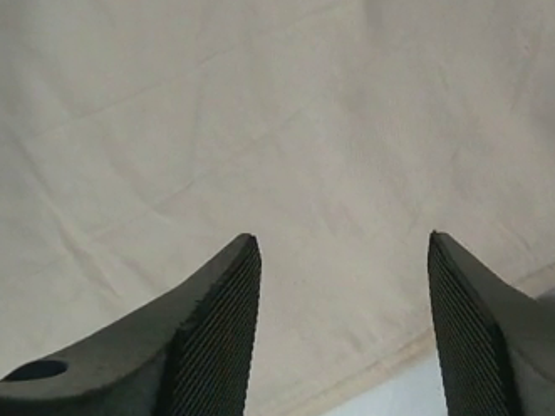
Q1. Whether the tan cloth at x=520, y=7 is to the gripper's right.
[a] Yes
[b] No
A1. a

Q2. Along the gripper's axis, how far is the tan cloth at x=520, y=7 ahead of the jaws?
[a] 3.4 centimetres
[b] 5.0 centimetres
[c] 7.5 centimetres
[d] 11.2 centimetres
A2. d

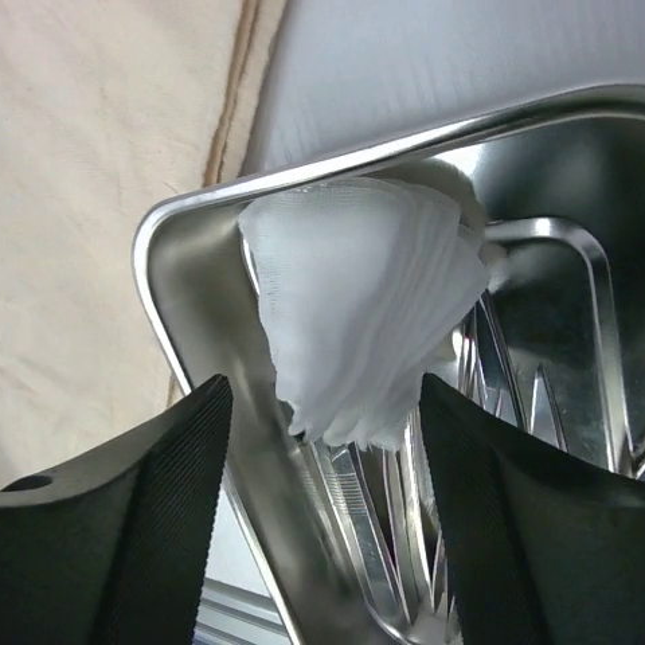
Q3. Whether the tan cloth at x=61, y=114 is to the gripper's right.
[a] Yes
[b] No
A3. b

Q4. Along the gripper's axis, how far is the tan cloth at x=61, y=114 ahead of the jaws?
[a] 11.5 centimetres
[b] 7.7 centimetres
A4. a

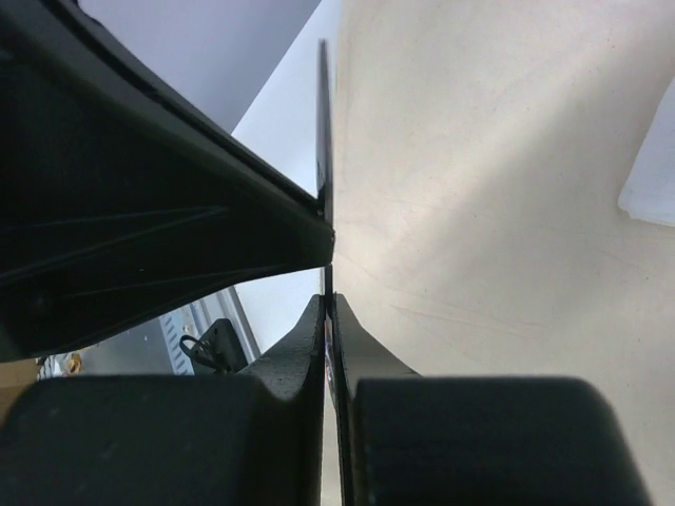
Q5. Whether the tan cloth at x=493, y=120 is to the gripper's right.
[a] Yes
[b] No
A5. a

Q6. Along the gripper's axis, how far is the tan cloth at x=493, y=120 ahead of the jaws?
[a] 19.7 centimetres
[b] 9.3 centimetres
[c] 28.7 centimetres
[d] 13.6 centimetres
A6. d

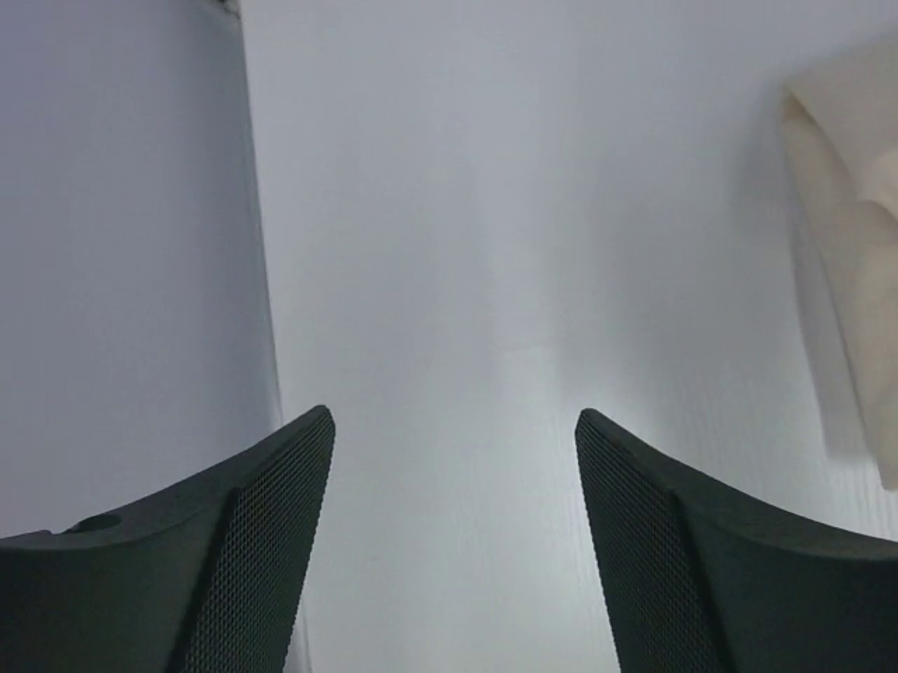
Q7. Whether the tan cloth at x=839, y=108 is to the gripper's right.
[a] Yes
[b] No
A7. a

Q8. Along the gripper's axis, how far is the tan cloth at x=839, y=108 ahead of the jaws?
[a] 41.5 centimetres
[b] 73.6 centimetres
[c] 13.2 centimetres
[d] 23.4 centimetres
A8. d

